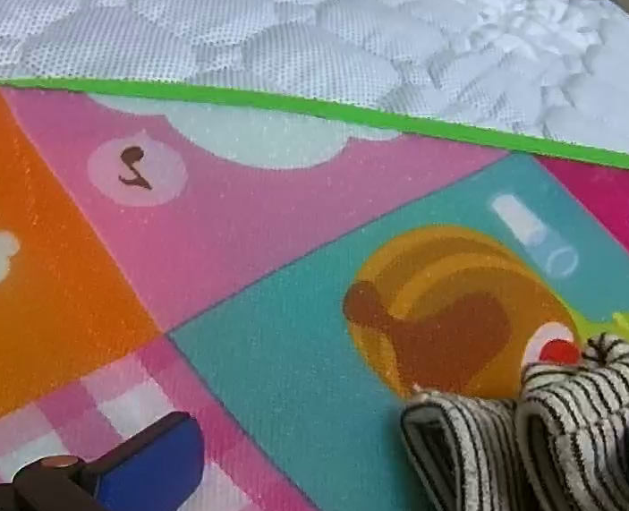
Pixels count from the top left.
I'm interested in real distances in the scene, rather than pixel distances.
**Question:** I'd like to know the distance between point x=71, y=46 and point x=219, y=161.
**Answer:** Roughly 96 mm.

**Question:** How far does the play mat at x=72, y=242 lie from the point of view of this shot?
**Answer:** Roughly 172 mm.

**Question:** From where this photo was taken, how far away is the striped knit garment at x=600, y=457?
**Answer:** Roughly 124 mm.

**Question:** Point x=551, y=508 vs point x=498, y=420, which is nearer the lens?
**Answer:** Point x=551, y=508.

